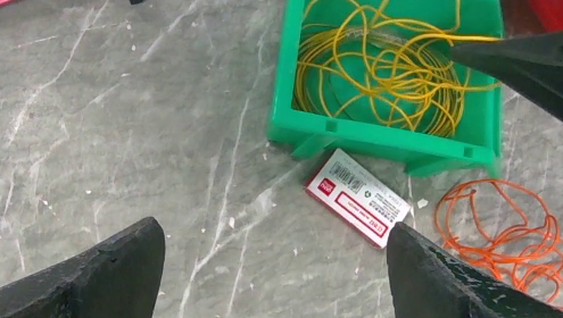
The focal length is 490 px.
* **measured depth of pixel (143, 107):** 34.2 centimetres
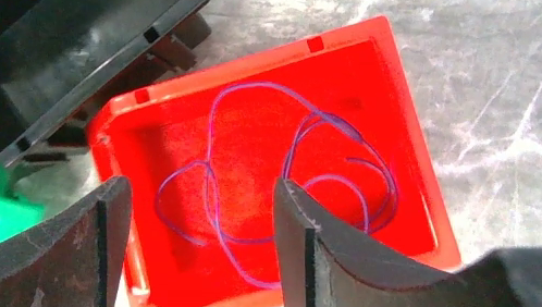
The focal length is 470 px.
* **measured depth of pixel (520, 161):** 29.7 centimetres
